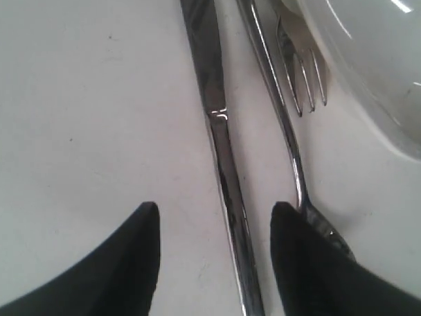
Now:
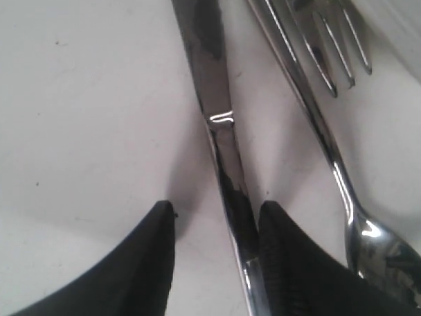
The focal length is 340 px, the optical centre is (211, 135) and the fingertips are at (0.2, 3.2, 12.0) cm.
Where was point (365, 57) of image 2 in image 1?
[323, 93]
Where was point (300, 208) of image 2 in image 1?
[266, 193]
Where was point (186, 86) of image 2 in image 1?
[195, 86]
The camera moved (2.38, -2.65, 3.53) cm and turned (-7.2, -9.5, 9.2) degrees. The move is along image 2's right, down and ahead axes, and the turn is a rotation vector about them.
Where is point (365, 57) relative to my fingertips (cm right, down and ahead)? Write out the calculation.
Match in image 1: (323, 93)
Lens distortion: small
With the camera's turn undone = (323, 93) rotated by (7.2, 9.5, -9.2) degrees = (381, 20)
Shift in y = 20 − 57 = -37 px
Pixels from centre = 20 − 135 = -115 px
Depth = (focal length × move down − pixels from centre × move ahead) ÷ shift = (340 × (-2.65) − (-115) × 3.53) ÷ (-37) = (-901 − (-405.95)) ÷ (-37) = -495.05 ÷ (-37) = 13.4 cm
Right of the camera = (x − centre x) × depth ÷ focal length = (365 − 211) × 13.4 ÷ 340 = 6.1 cm
Down from the camera = (y − centre y) × depth ÷ focal length = (57 − 135) × 13.4 ÷ 340 = -3.1 cm
Offset = (right, down, depth) − fingertips = (6.1, -3.1, 13.4) − (0.2, 3.2, 12.0) = (5.9, -6.3, 1.4) cm
Between the fingers? no
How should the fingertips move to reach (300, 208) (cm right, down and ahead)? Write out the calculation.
Match in image 1: (266, 193)
Lens distortion: small
With the camera's turn undone = (266, 193) rotated by (7.2, 9.5, -9.2) degrees = (330, 137)
Shift in y = 137 − 208 = -71 px
Pixels from centre = 137 − 135 = 2 px
Depth = (focal length × move down − pixels from centre × move ahead) ÷ shift = (340 × (-2.65) − 2 × 3.53) ÷ (-71) = (-901 − 7.06) ÷ (-71) = -908.06 ÷ (-71) = 12.8 cm
Right of the camera = (x − centre x) × depth ÷ focal length = (300 − 211) × 12.8 ÷ 340 = 3.4 cm
Down from the camera = (y − centre y) × depth ÷ focal length = (208 − 135) × 12.8 ÷ 340 = 2.7 cm
Offset = (right, down, depth) − fingertips = (3.4, 2.7, 12.8) − (0.2, 3.2, 12.0) = (3.2, -0.5, 0.8) cm
Between the fingers? maybe
